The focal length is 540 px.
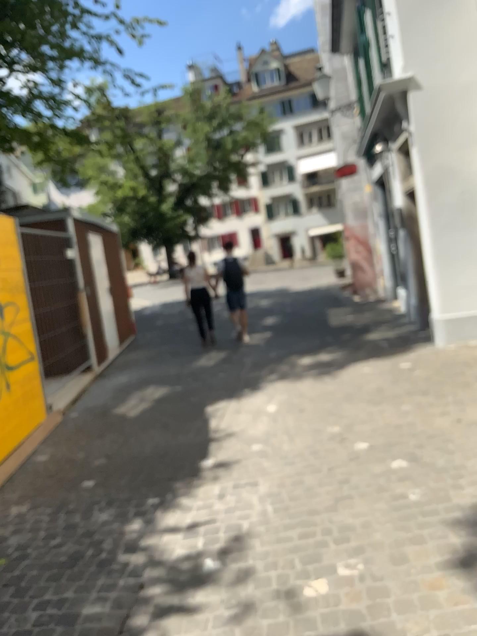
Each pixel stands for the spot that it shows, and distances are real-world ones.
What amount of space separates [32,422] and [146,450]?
1.25 m

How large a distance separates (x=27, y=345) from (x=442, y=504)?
151 inches

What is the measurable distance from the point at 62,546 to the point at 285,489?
4.34 feet

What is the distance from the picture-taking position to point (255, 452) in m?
3.99

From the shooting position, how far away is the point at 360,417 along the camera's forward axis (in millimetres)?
4191

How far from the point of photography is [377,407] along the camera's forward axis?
4.33 m

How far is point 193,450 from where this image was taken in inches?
169

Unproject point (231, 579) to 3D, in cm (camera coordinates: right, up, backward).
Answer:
(-4, -120, -245)

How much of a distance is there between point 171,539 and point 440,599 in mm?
1453

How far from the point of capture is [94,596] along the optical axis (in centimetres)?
254

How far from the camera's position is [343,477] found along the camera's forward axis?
3213mm

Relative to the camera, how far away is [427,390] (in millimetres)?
4488

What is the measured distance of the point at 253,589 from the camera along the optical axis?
7.69 feet

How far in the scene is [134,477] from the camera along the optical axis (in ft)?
12.8

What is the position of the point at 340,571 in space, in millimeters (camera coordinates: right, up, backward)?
(434, -1099, -2309)

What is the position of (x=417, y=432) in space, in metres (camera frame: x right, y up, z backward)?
(1.21, -0.79, -3.63)
